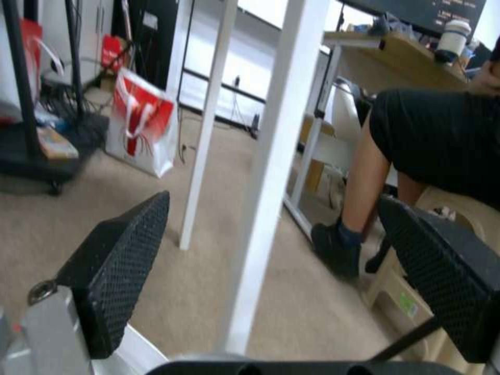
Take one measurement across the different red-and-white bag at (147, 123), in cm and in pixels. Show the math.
Actual size ≈ 31.3 cm
Edge pixels: (110, 117), (176, 128)
Size in pixels = sqrt((176 - 110)^2 + (128 - 117)^2) = 67 px
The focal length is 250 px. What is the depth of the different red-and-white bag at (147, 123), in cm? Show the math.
Depth = focal length * actual size / size in pixels = 250 * 31.3 / 67 = 116.8 cm
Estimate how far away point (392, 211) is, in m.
0.109
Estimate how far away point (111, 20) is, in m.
2.378
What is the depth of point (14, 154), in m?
0.833
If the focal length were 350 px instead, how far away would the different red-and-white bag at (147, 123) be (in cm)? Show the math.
Depth = focal length * actual size / size in pixels = 350 * 31.3 / 67 = 163.5 cm
